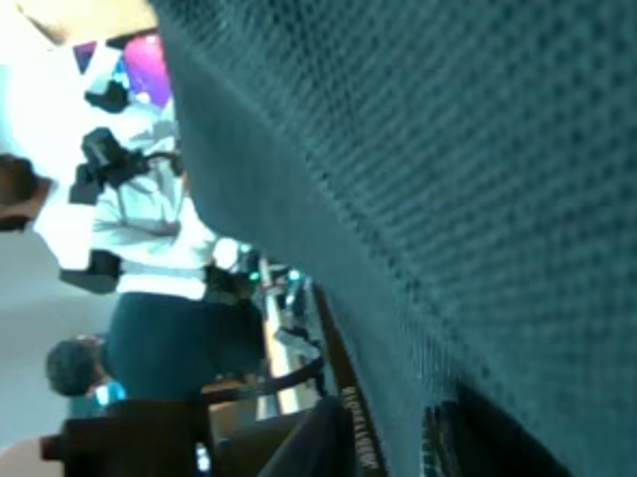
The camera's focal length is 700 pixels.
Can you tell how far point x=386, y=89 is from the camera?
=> Around 3.0 in.
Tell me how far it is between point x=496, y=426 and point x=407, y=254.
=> Around 0.9 in.
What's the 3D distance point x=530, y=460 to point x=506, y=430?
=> Around 0.2 in.
